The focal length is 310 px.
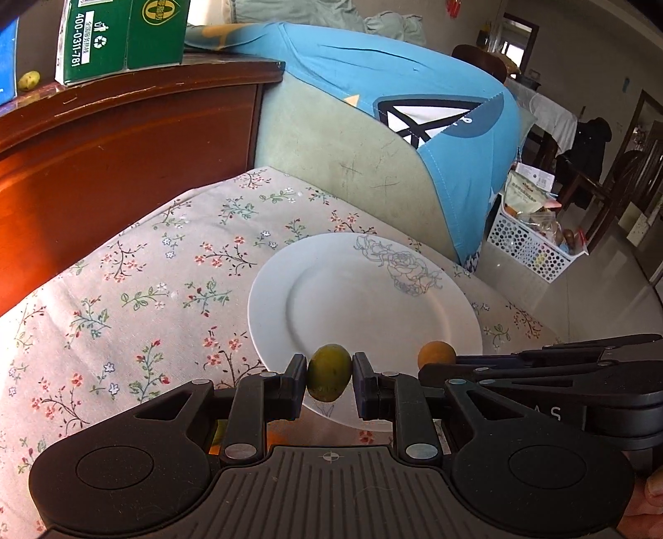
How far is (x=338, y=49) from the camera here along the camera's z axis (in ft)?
0.91

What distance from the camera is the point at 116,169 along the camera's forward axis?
9.24 inches

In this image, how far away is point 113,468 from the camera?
0.148 ft

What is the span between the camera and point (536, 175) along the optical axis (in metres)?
1.09

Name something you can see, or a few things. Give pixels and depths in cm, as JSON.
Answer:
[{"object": "green fruit", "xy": [330, 373], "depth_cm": 13.7}]

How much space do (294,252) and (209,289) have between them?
0.279 feet

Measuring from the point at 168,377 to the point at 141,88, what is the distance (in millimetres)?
245

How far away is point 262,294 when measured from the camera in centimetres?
24.4

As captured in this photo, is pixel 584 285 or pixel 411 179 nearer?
pixel 411 179

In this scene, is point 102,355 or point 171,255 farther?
point 171,255

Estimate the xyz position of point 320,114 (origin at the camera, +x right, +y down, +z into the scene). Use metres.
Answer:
(-0.015, -0.210, 0.337)

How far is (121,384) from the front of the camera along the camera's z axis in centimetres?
17.4

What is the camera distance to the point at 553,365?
141mm

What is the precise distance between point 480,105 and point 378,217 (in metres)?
0.18

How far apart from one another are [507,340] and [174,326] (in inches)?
12.22

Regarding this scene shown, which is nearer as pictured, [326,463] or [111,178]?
[326,463]

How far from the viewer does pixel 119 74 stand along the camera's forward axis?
164mm

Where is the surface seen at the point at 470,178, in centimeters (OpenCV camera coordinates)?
(14.2, -11.1, 28.3)
